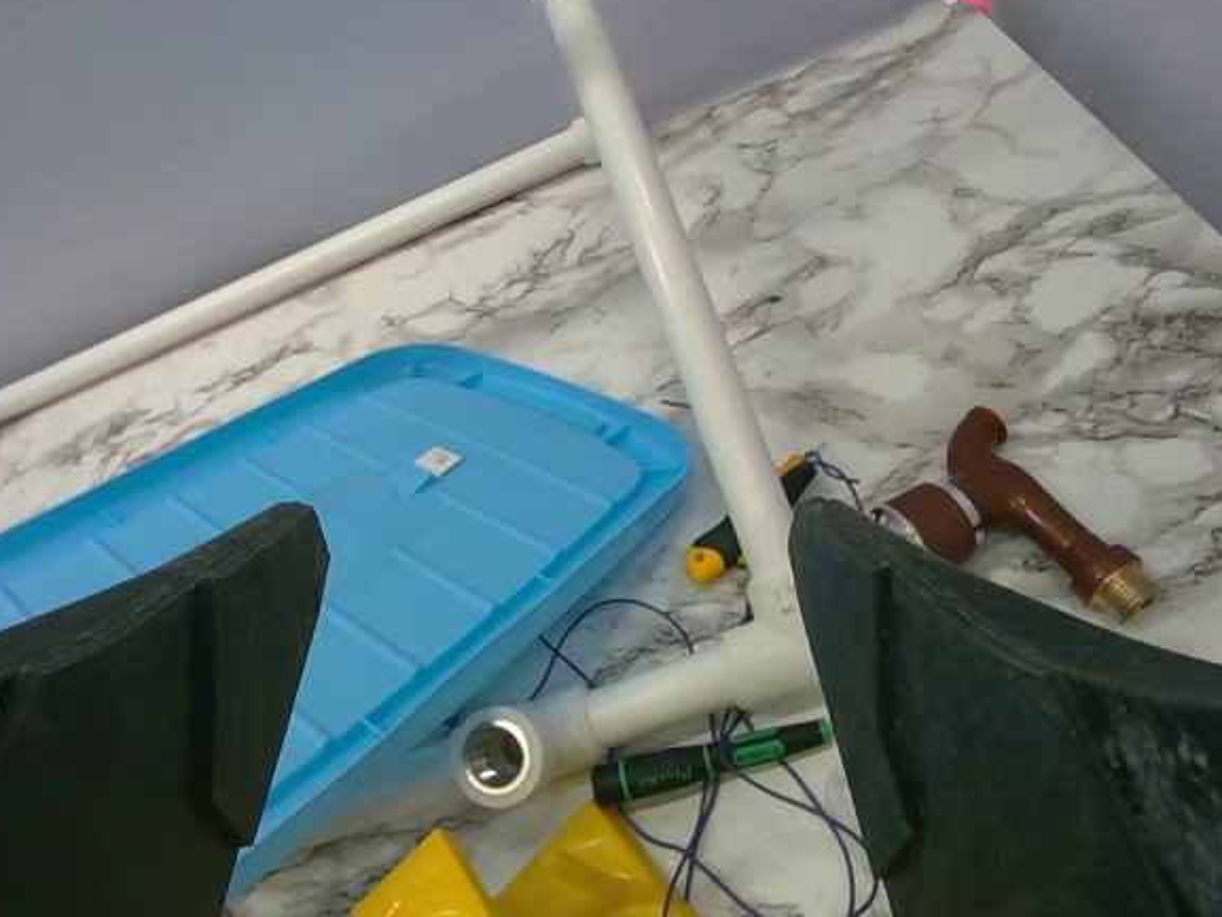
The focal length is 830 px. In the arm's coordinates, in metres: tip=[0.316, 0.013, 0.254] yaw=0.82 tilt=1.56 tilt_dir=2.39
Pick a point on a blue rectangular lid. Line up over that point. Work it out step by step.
Blue rectangular lid: at (479, 488)
Going straight down, the gripper lands at: (790, 822)
Offset right in the picture ≈ -0.120 m
Offset up in the picture ≈ 0.153 m
Picture right, in the arm's axes = (cos(yaw), sin(yaw)) = (cos(0.82), sin(0.82)) = (0.682, 0.731)
Picture up, in the arm's axes = (-sin(yaw), cos(yaw)) = (-0.731, 0.682)
Move = offset right · picture right + offset up · picture up = -0.120 · (0.682, 0.731) + 0.153 · (-0.731, 0.682) = (-0.194, 0.017) m
Target = tip + move = (0.316, 0.013) + (-0.194, 0.017) = (0.122, 0.030) m
Length of the move = √((-0.194)² + 0.017²) = 0.195 m
Already lined up (within 0.02 m)? 0.195 ≥ 0.02, so no
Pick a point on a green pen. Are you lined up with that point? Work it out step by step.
Green pen: at (623, 780)
Going straight down, the gripper lands at: (790, 822)
Offset right in the picture ≈ -0.062 m
Offset up in the picture ≈ 0.018 m
Picture right, in the arm's axes = (cos(yaw), sin(yaw)) = (cos(0.82), sin(0.82)) = (0.682, 0.731)
Picture up, in the arm's axes = (-sin(yaw), cos(yaw)) = (-0.731, 0.682)
Move = offset right · picture right + offset up · picture up = -0.062 · (0.682, 0.731) + 0.018 · (-0.731, 0.682) = (-0.055, -0.033) m
Target = tip + move = (0.316, 0.013) + (-0.055, -0.033) = (0.261, -0.020) m
Length of the move = √((-0.055)² + (-0.033)²) = 0.064 m
Lined up (within 0.02 m)? 0.064 ≥ 0.02, so no
